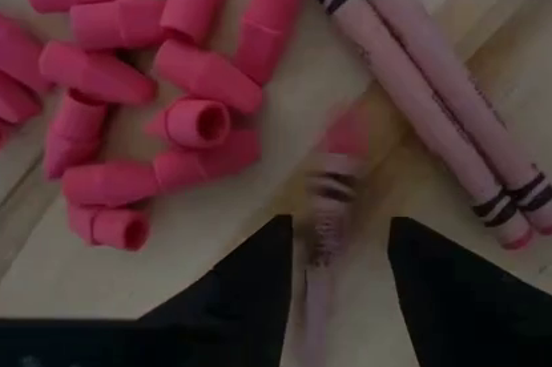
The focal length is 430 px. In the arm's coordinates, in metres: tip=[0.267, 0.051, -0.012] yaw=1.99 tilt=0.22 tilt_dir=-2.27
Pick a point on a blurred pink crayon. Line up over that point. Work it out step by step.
Blurred pink crayon: pixel (329, 206)
Spot straight below the gripper: (347, 236)
Gap right in the picture ≈ -0.004 m
Gap up in the picture ≈ 0.010 m
Picture right, in the arm's axes = (cos(yaw), sin(yaw)) = (cos(1.99), sin(1.99)) = (-0.407, 0.913)
Picture up, in the arm's axes = (-sin(yaw), cos(yaw)) = (-0.913, -0.407)
Move = gap right × picture right + gap up × picture up = -0.004 × (-0.407, 0.913) + 0.010 × (-0.913, -0.407) = (-0.008, -0.008) m
Target = tip + move = (0.267, 0.051) + (-0.008, -0.008) = (0.259, 0.043) m
Length of the move = √((-0.008)² + (-0.008)²) = 0.011 m
Lined up to begin with (within 0.02 m)? 0.011 < 0.02, so yes
